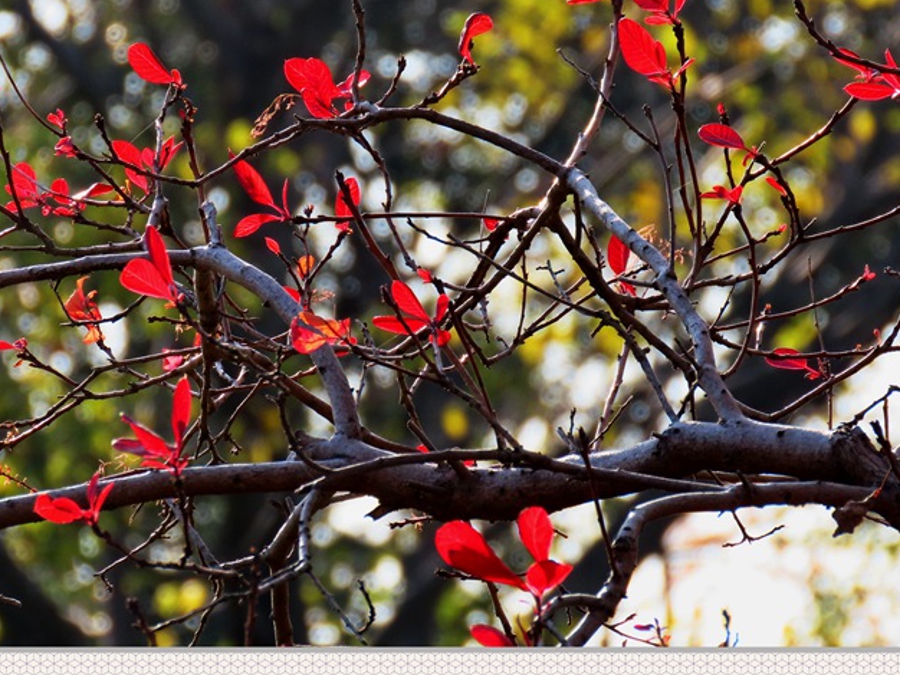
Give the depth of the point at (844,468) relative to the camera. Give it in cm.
124.5
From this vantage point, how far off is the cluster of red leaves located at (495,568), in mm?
1156
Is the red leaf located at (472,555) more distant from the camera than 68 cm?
yes
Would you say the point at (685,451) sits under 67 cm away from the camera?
no
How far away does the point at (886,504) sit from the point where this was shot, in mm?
1233
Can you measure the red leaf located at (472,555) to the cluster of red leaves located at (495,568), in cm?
1.5
